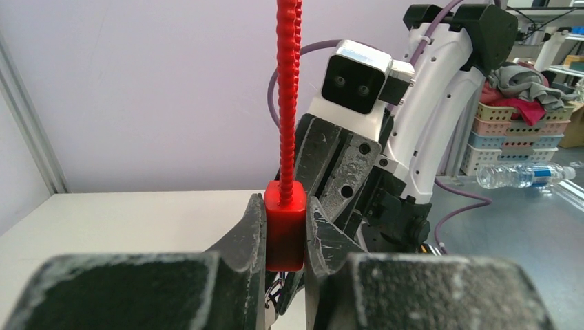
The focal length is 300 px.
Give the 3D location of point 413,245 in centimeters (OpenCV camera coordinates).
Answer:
(17.6, 11.8, 43.5)

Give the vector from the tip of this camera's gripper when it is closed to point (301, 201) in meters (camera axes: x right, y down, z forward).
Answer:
(0.006, -0.003, -0.026)

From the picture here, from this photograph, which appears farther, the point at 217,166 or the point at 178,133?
the point at 217,166

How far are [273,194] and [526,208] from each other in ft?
2.485

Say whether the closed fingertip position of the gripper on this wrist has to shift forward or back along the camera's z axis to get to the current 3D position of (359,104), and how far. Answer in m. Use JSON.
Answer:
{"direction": "forward", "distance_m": 0.056}

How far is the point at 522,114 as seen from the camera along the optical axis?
2.179 ft

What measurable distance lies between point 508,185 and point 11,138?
3.817 ft

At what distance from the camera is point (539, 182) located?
71.6 cm

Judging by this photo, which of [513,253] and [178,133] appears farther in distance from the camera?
[178,133]

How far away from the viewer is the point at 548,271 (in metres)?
0.503

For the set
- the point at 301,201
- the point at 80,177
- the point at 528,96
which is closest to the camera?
the point at 301,201

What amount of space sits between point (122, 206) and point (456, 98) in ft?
2.318

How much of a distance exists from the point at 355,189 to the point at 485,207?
2.051 feet

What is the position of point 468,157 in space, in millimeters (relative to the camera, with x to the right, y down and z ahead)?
(446, -22, 751)

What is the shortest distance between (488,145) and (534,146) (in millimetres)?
112

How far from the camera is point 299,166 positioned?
19.7 centimetres

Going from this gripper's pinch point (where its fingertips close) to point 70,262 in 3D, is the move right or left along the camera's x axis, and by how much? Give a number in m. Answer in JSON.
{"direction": "left", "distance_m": 0.024}

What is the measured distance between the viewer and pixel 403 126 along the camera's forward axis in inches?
13.20

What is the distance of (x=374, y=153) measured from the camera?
0.197 m

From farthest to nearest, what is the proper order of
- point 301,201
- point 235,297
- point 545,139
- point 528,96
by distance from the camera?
1. point 545,139
2. point 528,96
3. point 301,201
4. point 235,297

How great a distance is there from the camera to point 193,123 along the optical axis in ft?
2.329

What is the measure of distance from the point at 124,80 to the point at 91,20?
4.97 inches

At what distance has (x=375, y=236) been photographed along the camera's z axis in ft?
1.619

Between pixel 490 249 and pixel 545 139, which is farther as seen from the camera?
pixel 545 139

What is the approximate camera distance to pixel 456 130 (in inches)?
28.62

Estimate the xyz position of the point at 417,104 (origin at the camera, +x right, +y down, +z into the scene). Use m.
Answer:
(0.139, -0.069, 0.332)

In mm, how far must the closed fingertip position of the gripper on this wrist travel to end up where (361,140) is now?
77
